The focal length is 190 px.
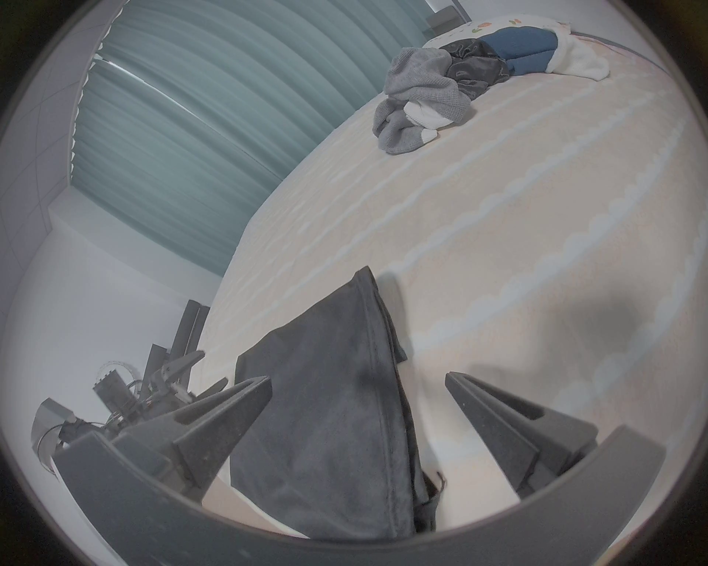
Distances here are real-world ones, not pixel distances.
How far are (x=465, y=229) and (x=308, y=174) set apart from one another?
664mm

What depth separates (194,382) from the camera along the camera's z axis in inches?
22.78

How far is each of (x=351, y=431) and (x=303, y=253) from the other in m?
0.28

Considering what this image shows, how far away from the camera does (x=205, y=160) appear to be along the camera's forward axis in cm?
114.3

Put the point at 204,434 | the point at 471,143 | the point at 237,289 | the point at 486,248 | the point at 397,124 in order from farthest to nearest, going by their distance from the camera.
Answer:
the point at 237,289 → the point at 397,124 → the point at 471,143 → the point at 486,248 → the point at 204,434

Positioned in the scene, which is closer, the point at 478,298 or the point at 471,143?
the point at 478,298

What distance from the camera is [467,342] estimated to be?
112 millimetres

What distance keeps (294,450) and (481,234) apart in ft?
0.83

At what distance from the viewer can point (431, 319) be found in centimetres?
13.6

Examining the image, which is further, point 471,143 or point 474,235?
point 471,143

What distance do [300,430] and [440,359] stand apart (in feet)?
0.46

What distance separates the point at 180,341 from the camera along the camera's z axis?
1593mm

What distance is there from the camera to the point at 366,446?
4.34 inches

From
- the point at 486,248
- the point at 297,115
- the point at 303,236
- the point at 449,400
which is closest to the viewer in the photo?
the point at 449,400

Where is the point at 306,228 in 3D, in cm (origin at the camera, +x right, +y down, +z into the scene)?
(-9.5, -11.3, 37.7)

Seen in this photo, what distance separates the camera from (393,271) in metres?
0.18

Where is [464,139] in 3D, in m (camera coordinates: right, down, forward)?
(0.143, -0.187, 0.189)

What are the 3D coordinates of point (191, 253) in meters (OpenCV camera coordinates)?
(-1.975, -0.371, 1.877)

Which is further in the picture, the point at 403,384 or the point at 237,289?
the point at 237,289

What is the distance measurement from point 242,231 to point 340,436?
6.932ft

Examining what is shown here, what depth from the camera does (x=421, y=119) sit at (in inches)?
9.38

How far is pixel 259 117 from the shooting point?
3.241ft

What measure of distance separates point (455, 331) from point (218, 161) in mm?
1874
